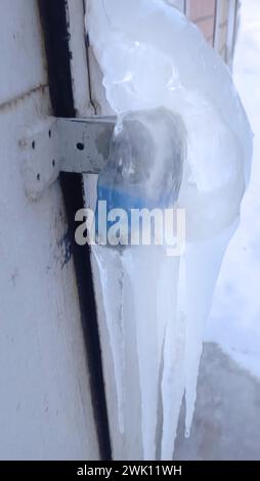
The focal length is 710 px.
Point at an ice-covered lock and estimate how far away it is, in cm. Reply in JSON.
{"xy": [143, 163], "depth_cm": 47.8}
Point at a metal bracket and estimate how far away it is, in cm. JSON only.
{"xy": [63, 149], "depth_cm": 48.9}
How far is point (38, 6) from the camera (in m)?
0.457
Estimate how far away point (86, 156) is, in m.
0.490
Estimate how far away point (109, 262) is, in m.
0.551
